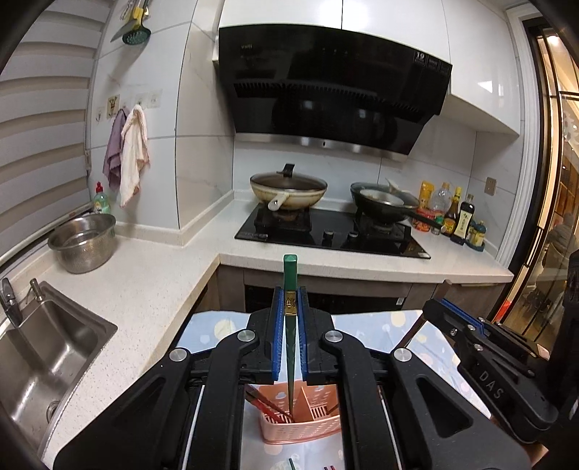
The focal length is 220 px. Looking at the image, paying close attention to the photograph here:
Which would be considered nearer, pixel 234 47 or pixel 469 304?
pixel 234 47

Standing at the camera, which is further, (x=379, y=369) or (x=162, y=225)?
(x=162, y=225)

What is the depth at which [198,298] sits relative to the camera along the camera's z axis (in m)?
0.552

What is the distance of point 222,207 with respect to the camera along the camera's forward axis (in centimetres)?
103.6

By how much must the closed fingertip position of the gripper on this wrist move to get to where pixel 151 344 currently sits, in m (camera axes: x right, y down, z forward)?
(-0.269, 0.179, 0.200)

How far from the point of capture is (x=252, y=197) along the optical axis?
48.06 inches

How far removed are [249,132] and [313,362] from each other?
111.8 cm

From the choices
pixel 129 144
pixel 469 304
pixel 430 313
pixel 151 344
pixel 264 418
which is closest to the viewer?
pixel 430 313

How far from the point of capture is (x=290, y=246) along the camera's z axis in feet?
2.525

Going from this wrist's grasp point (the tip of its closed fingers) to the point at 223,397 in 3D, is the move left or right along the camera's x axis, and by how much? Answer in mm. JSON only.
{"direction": "left", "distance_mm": 18}

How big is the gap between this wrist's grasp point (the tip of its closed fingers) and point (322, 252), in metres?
0.628

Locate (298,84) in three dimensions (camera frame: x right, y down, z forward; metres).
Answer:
(0.031, -0.563, 0.696)

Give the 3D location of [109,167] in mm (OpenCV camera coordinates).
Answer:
(-599, -221, 532)

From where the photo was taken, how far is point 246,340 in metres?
0.074

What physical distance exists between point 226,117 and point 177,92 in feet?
1.451

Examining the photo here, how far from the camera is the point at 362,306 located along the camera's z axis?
753 millimetres

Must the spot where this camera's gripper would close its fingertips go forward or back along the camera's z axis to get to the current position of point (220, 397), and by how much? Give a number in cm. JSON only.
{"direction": "back", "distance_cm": 8.5}

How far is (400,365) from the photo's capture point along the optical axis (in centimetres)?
5.6

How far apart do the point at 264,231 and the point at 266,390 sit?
2.138ft

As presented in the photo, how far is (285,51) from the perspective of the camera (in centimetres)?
59.3

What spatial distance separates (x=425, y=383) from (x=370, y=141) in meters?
1.110

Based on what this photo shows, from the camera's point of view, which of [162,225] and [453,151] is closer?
[162,225]

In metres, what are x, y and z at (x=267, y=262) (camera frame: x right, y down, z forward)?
(-0.070, 0.086, 0.682)

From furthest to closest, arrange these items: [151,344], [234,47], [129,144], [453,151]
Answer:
[453,151], [234,47], [129,144], [151,344]

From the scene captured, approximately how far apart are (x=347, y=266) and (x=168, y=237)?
60.2cm

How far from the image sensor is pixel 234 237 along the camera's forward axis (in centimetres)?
78.8

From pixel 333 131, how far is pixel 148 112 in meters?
0.794
